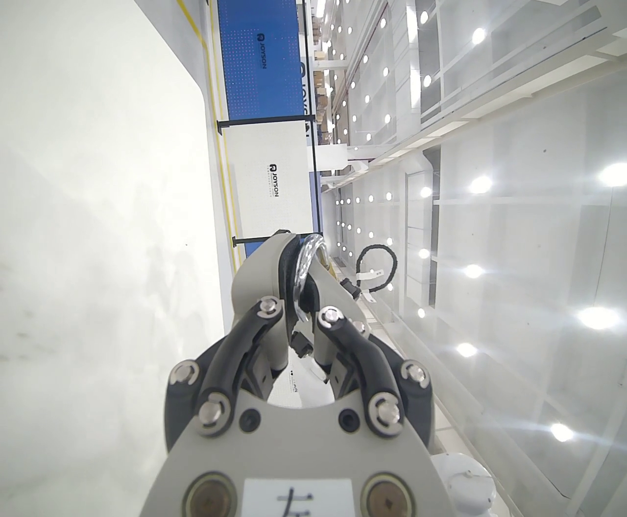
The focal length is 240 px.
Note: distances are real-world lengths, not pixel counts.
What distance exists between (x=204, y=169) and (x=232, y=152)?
267.9cm

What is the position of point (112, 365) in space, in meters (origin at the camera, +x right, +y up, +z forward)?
(-0.189, -0.105, 0.219)

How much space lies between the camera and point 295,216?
9.886ft

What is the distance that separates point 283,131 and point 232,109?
0.647m

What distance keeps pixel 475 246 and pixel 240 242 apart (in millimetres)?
7350

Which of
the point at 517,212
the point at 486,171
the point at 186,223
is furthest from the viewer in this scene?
the point at 486,171

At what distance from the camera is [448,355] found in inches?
326.52

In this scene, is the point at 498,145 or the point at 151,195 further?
the point at 498,145

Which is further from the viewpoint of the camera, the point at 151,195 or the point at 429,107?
the point at 429,107

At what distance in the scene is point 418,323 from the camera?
9.623 meters

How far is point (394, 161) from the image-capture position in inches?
387.70

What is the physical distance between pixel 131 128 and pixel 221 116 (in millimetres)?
3004

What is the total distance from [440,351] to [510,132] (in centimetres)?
735.6

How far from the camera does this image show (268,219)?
9.901 feet

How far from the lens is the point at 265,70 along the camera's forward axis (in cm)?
259.2

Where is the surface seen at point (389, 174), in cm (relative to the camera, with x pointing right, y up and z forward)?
(376.8, 373.7, 1034.3)

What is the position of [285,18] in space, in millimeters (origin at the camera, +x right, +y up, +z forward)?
(-212, 2703, 2477)

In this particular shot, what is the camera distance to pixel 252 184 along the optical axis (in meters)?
2.915

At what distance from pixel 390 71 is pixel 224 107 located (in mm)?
9655

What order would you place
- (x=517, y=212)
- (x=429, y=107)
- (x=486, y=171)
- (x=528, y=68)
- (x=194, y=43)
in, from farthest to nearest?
(x=429, y=107)
(x=486, y=171)
(x=517, y=212)
(x=528, y=68)
(x=194, y=43)

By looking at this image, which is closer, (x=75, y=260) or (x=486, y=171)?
(x=75, y=260)

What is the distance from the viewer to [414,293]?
9.645m

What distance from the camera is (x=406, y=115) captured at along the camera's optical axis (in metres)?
8.677
